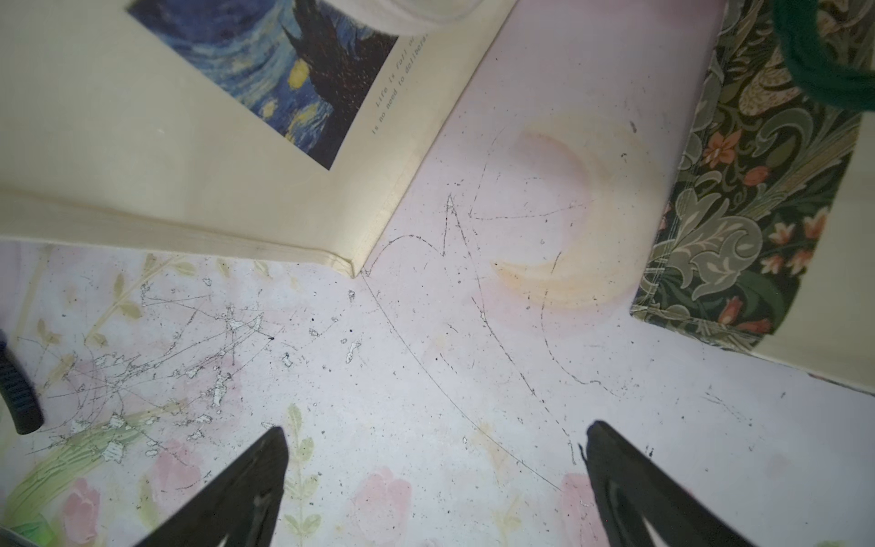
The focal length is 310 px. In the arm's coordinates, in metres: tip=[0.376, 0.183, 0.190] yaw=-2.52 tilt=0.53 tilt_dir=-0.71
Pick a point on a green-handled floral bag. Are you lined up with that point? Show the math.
Green-handled floral bag: pixel (758, 189)
Spot straight below the gripper: (463, 340)
Error right in the image ~ 0.179 m
Error up in the image ~ 0.099 m
Image right, in the arm's axes = (cos(yaw), sin(yaw)) = (cos(-2.52), sin(-2.52)) = (-0.813, -0.582)
Image up, in the arm's axes = (-sin(yaw), cos(yaw)) = (0.582, -0.813)
Move = error right * image right + error up * image up = 0.179 * (-0.813, -0.582) + 0.099 * (0.582, -0.813) = (-0.088, -0.185) m
Target = tip + move = (0.376, 0.183) + (-0.088, -0.185) = (0.288, -0.002) m
Length of the move = sqrt((-0.088)**2 + (-0.185)**2) = 0.205 m
Lined up (within 0.02 m)? 0.205 >= 0.02, so no
